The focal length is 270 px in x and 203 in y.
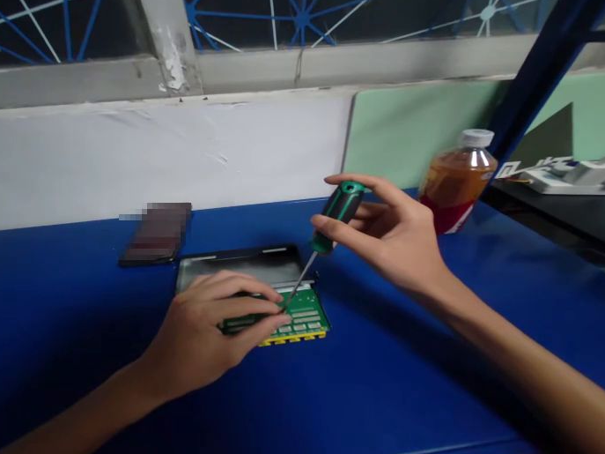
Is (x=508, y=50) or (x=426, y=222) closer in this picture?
(x=426, y=222)

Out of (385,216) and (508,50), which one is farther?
(508,50)

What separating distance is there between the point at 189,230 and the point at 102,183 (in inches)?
6.55

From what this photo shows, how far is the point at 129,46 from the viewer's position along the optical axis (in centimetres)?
29.1

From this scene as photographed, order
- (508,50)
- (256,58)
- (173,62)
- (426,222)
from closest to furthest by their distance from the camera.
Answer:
1. (426,222)
2. (173,62)
3. (256,58)
4. (508,50)

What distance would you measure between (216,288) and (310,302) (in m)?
0.113

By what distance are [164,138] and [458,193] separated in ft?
1.308

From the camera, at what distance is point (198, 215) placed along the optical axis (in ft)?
1.489

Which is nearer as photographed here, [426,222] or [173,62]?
[426,222]

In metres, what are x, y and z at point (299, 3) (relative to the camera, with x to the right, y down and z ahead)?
(-0.001, -0.425, 0.337)

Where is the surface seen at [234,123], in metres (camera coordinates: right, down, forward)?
(-0.096, -0.194, 0.355)

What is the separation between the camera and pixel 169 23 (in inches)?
10.89

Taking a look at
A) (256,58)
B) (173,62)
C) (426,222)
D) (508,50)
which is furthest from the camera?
(508,50)

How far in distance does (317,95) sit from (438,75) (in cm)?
27.5

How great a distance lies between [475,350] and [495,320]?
3.3 cm

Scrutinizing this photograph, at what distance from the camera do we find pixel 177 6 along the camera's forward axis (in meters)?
0.263

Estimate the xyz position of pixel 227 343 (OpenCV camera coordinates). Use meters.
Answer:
(-0.057, 0.111, 0.212)

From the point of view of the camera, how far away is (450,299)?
222mm

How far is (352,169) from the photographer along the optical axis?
1.545 ft

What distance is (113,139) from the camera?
1.052ft

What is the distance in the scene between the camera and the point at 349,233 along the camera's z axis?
208 millimetres

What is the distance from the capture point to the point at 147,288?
1.044ft

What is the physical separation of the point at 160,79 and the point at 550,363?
1.775 ft
